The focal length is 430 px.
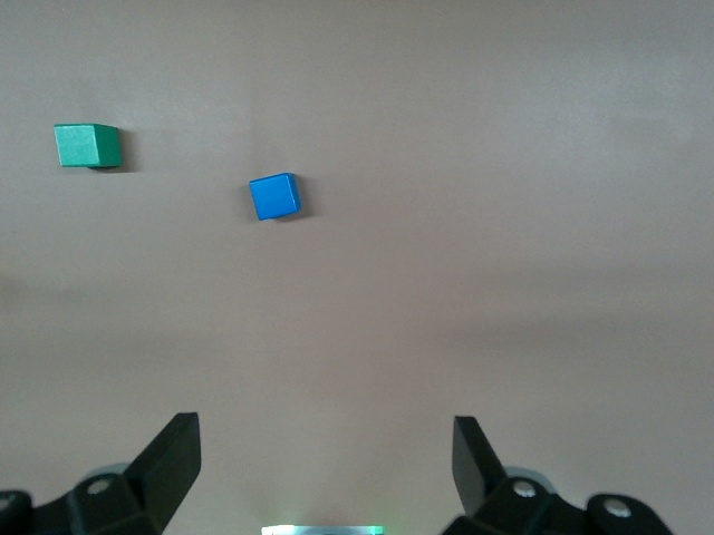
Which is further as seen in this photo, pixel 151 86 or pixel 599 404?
pixel 599 404

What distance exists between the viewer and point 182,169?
0.56 meters

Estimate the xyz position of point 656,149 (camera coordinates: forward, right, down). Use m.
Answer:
(0.564, 0.391, -0.158)

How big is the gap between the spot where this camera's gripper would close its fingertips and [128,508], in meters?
0.08

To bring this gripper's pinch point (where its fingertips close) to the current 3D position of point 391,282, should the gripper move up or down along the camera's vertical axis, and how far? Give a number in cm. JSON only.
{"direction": "up", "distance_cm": 4.1}

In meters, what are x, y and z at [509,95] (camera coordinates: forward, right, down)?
(0.549, 0.191, -0.223)

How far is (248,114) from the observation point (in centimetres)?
55.1

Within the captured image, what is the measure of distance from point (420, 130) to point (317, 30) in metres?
0.18

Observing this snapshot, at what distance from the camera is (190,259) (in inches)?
23.23

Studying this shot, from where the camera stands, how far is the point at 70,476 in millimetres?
659

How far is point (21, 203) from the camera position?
57.2 centimetres

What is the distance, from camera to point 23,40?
531mm

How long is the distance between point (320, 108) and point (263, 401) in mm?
420

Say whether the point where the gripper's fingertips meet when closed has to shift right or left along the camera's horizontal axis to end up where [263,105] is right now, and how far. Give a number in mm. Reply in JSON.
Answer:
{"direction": "left", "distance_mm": 112}

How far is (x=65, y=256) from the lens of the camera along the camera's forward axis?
58.8 cm

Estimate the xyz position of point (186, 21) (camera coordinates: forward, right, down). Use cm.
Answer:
(52.8, -21.3, -30.6)

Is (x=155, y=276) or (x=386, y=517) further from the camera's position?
(x=386, y=517)

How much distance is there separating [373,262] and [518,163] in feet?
0.76

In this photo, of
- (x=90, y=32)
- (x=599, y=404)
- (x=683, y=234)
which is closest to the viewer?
(x=90, y=32)

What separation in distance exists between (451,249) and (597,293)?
0.22m

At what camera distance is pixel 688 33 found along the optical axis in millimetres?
535

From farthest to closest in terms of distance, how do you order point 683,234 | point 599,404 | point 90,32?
point 599,404, point 683,234, point 90,32

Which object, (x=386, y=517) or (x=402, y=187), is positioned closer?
(x=402, y=187)

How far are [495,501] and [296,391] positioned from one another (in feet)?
1.83

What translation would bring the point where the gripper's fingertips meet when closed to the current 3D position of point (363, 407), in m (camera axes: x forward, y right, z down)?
(0.475, 0.016, 0.145)

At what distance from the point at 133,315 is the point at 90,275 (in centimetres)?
7.9

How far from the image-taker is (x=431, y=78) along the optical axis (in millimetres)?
544
